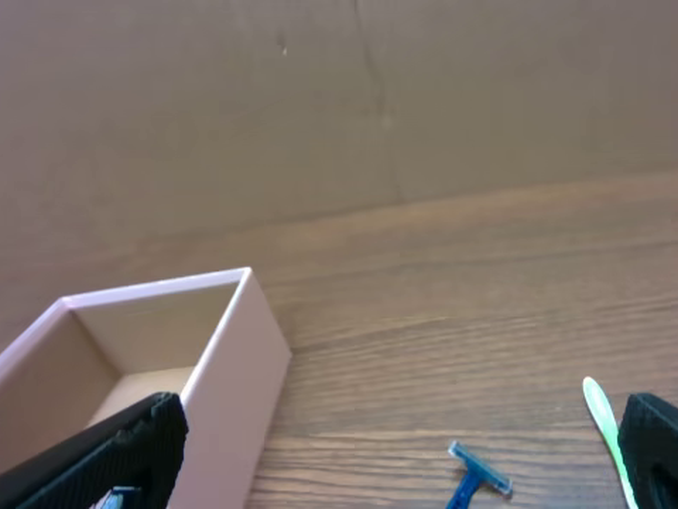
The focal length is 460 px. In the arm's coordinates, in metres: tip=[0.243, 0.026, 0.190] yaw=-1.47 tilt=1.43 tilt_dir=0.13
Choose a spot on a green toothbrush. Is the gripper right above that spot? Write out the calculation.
Green toothbrush: pixel (595, 398)
Spot straight below the gripper: below the image
Gap right in the image ~ 0.100 m
Gap up in the image ~ 0.155 m
Image right, in the arm's axes = (cos(yaw), sin(yaw)) = (cos(-1.47), sin(-1.47)) = (0.101, -0.995)
Image up, in the arm's axes = (-sin(yaw), cos(yaw)) = (0.995, 0.101)
Move = gap right * image right + gap up * image up = 0.100 * (0.101, -0.995) + 0.155 * (0.995, 0.101) = (0.164, -0.084) m
Target = tip + move = (0.243, 0.026) + (0.164, -0.084) = (0.407, -0.058) m
Length of the move = sqrt(0.164**2 + (-0.084)**2) = 0.184 m
Lined up (within 0.02 m)? 0.184 >= 0.02, so no
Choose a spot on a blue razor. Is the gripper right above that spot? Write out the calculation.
Blue razor: pixel (479, 475)
Spot straight below the gripper: below the image
Gap right in the image ~ 0.012 m
Gap up in the image ~ 0.107 m
Image right, in the arm's axes = (cos(yaw), sin(yaw)) = (cos(-1.47), sin(-1.47)) = (0.101, -0.995)
Image up, in the arm's axes = (-sin(yaw), cos(yaw)) = (0.995, 0.101)
Move = gap right * image right + gap up * image up = 0.012 * (0.101, -0.995) + 0.107 * (0.995, 0.101) = (0.108, -0.001) m
Target = tip + move = (0.243, 0.026) + (0.108, -0.001) = (0.351, 0.025) m
Length of the move = sqrt(0.108**2 + (-0.001)**2) = 0.108 m
Lined up (within 0.02 m)? 0.108 >= 0.02, so no
